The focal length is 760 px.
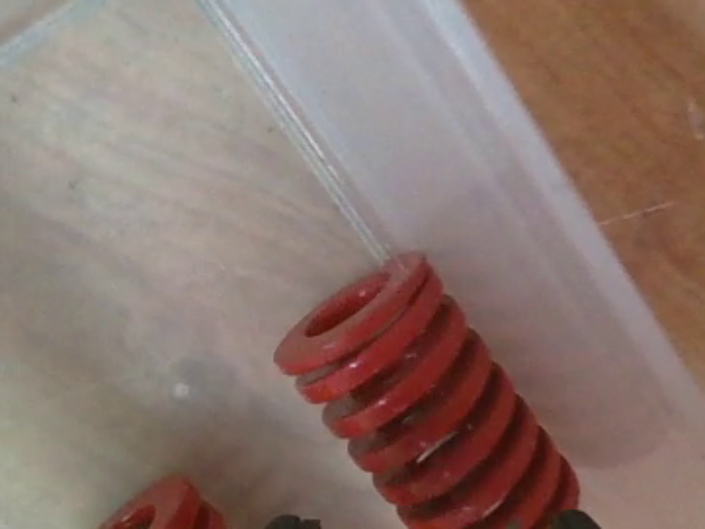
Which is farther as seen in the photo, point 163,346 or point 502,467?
point 163,346

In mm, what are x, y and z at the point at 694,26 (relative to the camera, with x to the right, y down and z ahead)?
(69, -48, 148)

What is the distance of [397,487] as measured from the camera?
117mm

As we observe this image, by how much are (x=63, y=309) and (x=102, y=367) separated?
12 millimetres

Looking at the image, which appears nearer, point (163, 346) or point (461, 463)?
point (461, 463)

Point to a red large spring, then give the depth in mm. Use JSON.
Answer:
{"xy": [428, 418], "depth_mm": 113}

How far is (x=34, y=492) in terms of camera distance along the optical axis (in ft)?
0.45

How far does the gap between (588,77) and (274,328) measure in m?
0.08

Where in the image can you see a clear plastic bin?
(457, 155)

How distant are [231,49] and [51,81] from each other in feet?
0.10

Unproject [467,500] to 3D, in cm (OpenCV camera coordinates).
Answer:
(1.8, 3.7, 11.5)

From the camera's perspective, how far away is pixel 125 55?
0.13m

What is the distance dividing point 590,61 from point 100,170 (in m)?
0.09

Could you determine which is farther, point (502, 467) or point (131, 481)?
point (131, 481)

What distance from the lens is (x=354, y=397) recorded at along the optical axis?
0.377 feet

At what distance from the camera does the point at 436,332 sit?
0.12m

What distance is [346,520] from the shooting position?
14.6cm

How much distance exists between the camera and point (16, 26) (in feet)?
0.42

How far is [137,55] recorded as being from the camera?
0.429 ft
